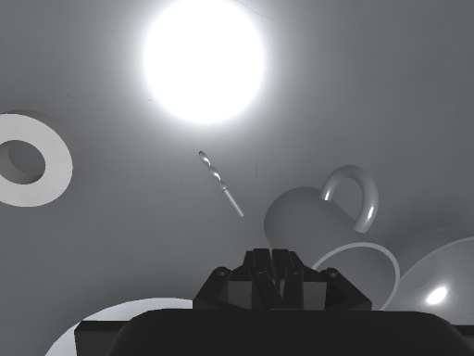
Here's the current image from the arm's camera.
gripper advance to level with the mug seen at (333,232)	5.5 cm
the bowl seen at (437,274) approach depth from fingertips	16.9 cm
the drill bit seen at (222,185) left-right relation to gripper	Left
